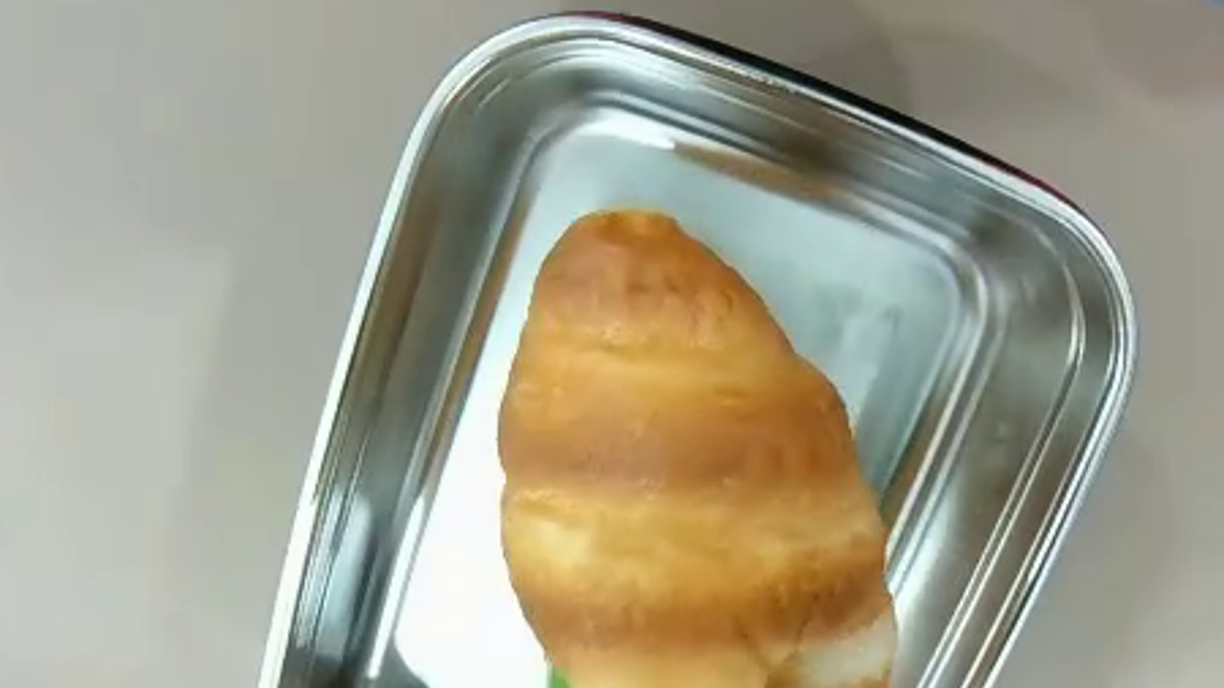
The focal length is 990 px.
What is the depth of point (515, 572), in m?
0.122
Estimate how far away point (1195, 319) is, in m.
0.211
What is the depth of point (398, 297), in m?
0.169
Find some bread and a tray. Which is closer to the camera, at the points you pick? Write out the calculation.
Bread: pixel (692, 526), depth ~ 11.5 cm
Tray: pixel (939, 281), depth ~ 20.4 cm
Compare the depths: 11.5 < 20.4
Closer to the camera: bread
